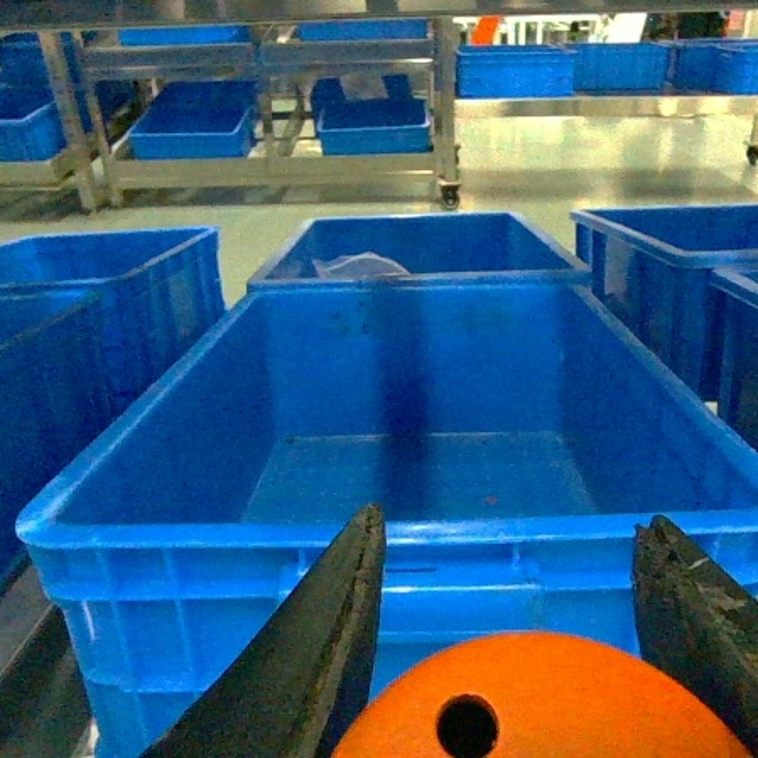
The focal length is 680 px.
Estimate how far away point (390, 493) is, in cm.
61.7
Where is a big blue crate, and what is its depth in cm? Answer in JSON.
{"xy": [456, 407], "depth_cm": 70.8}
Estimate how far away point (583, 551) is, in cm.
27.2
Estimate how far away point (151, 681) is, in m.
0.299
